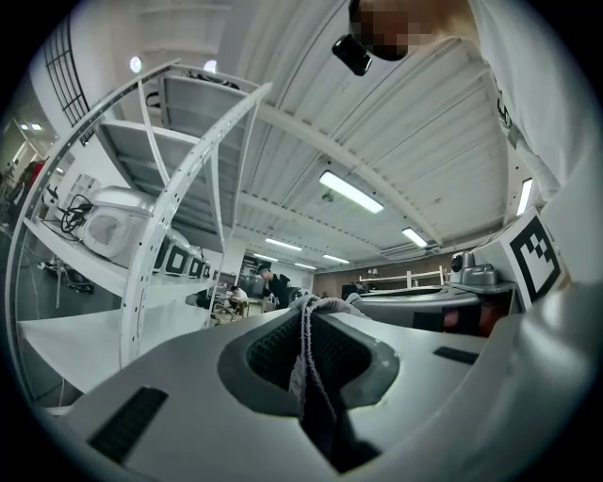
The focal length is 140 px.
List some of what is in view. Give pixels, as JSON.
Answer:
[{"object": "cloth", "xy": [307, 372]}]

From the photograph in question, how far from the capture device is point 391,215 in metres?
2.788

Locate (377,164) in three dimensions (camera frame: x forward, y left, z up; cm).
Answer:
(178.9, -108.0, 109.1)

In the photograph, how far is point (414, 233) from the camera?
266.3cm

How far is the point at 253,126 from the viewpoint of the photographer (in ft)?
5.004

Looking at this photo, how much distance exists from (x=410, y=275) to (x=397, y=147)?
372.9 cm

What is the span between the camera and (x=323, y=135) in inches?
59.92

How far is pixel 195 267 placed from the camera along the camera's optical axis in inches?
39.05

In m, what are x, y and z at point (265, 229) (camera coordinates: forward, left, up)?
(4.611, 1.247, 0.332)

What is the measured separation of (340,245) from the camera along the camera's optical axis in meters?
4.729

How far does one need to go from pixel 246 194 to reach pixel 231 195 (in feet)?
6.020

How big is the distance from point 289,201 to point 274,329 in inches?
122.51

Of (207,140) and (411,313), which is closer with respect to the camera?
(411,313)

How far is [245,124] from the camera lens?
0.606m

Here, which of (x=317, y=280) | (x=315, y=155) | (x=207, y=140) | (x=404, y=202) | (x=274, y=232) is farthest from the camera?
(x=317, y=280)

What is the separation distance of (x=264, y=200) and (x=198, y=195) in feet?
8.603

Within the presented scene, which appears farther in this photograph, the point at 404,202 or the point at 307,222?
the point at 307,222

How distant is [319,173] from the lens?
2.173 metres
